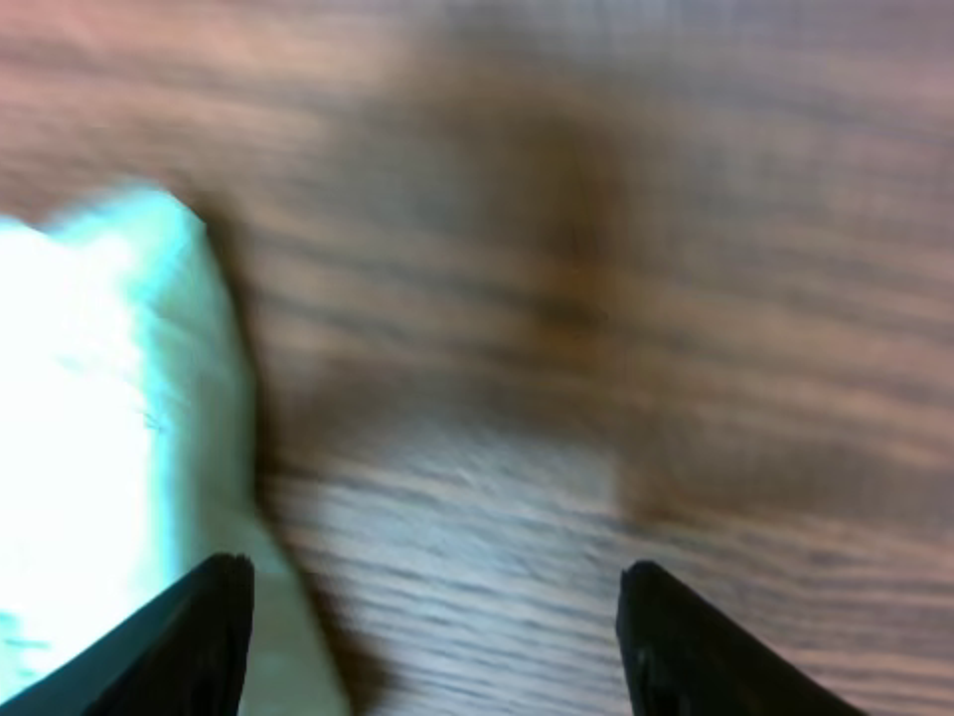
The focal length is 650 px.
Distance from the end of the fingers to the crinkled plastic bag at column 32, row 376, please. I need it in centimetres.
Roughly 7.4 centimetres.
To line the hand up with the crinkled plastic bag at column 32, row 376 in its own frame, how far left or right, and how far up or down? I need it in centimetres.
6.7 centimetres to the left, 2.4 centimetres up.
